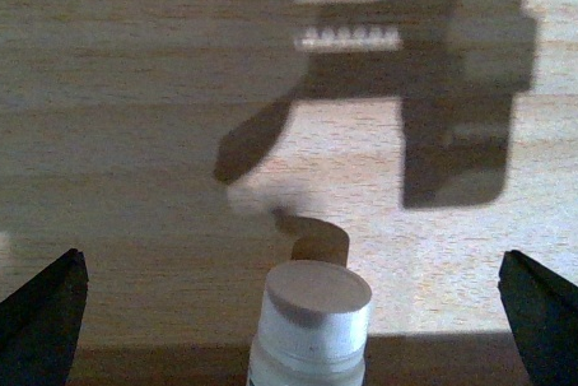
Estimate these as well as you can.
How far off are the gripper fingertips from the bottle?
1. 1.5 cm
2. 2.8 cm
2
